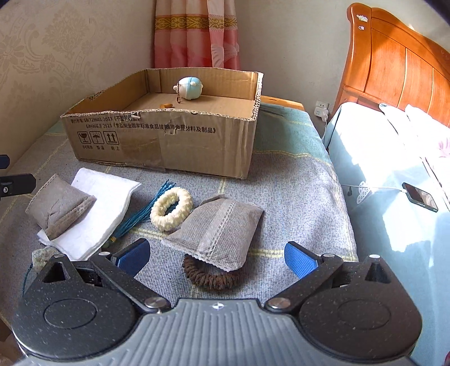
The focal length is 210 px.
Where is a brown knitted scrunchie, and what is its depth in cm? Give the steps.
Position in the image: (228, 280)
Edges: (183, 268), (239, 283)
Span in the image = √((239 - 183)² + (283 - 268)²) = 58 px
True span ≈ 4.4 cm
Distance from the camera = focal length · true span / span in the image = 210 · 4.4 / 58 = 15.9 cm
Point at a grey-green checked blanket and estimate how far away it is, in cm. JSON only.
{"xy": [291, 181], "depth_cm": 23.7}
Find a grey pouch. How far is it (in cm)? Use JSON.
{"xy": [216, 234], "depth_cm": 16.1}
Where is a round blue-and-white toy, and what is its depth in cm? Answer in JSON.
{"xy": [189, 87], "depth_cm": 34.8}
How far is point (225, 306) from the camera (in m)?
0.060
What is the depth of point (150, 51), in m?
0.691
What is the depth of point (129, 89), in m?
0.344
